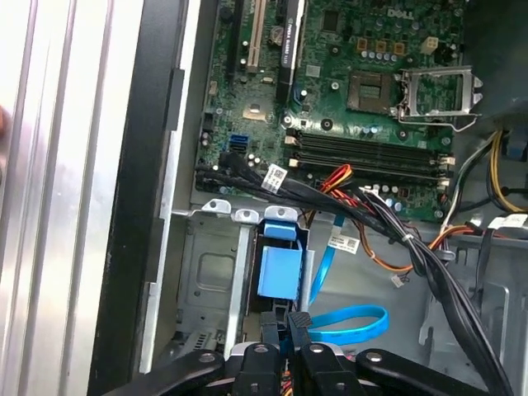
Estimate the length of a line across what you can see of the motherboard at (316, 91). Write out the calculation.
True span ~ 24.4 cm
Endpoints: (210, 76), (470, 114)
Span in pixels = sqrt((470 - 210)**2 + (114 - 76)**2) = 263 px
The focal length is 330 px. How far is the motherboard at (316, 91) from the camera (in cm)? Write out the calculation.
Distance = focal length * true span / span in pixels = 330 * 24.4 / 263 = 30.6 cm
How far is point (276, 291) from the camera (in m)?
0.17
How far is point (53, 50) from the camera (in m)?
0.34
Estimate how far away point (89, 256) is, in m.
0.33
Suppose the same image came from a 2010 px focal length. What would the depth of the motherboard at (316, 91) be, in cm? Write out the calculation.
Distance = focal length * true span / span in pixels = 2010 * 24.4 / 263 = 186.5 cm
